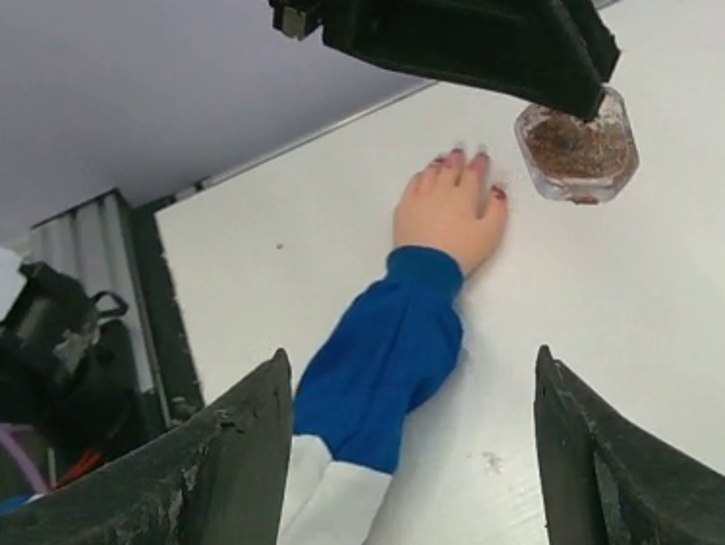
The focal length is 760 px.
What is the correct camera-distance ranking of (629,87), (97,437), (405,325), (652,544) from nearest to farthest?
(652,544) → (405,325) → (97,437) → (629,87)

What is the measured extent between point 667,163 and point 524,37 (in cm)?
44.2

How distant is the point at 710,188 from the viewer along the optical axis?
57.9 centimetres

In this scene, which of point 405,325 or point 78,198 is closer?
point 405,325

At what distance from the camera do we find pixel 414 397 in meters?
0.498

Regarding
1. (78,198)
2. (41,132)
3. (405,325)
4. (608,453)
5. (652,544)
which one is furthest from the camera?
(78,198)

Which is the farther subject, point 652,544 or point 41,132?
point 41,132

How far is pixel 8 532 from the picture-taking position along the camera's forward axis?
0.075 metres

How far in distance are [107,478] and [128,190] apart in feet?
2.475

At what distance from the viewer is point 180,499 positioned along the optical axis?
3.42 inches

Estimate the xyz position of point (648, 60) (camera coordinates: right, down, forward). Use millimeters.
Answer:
(274, -204, 703)

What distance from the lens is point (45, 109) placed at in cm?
73.1

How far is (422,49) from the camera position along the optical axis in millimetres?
234

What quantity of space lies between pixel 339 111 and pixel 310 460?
1.549ft

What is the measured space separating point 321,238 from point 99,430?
0.236 meters

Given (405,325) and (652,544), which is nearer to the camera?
(652,544)

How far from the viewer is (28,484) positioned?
0.589 metres

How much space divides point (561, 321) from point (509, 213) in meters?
0.123

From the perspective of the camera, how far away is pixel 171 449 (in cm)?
10.4

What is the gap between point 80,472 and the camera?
1.867ft

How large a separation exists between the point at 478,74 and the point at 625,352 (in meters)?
0.332

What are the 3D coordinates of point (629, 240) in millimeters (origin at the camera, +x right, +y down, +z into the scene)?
(206, -25, 569)

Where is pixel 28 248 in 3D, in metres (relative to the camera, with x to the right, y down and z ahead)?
(-0.330, -0.024, 0.790)
